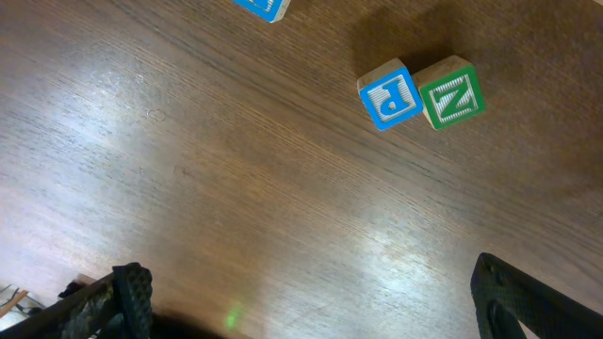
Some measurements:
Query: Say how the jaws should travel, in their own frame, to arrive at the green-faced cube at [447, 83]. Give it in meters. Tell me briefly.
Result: Move 0.083m right, 0.041m up and 0.106m forward.
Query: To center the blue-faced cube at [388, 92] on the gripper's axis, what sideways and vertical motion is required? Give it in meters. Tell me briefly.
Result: Go 0.052m right and 0.034m up.
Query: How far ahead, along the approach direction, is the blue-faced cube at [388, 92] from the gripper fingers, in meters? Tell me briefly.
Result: 0.111m or so.
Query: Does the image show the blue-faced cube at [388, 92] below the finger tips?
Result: No.
